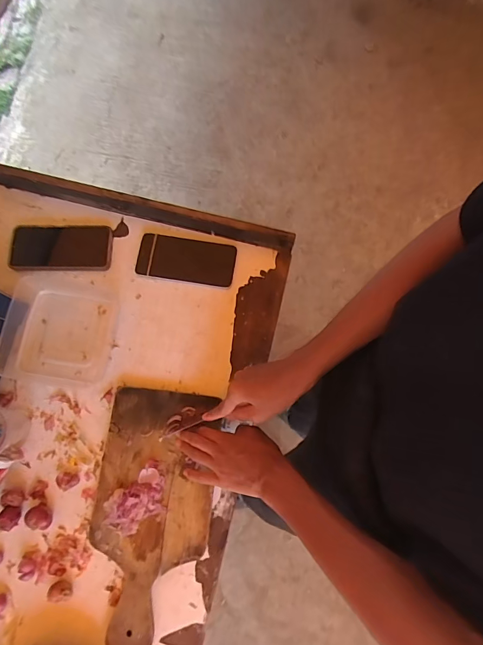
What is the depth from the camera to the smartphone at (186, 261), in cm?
63.6
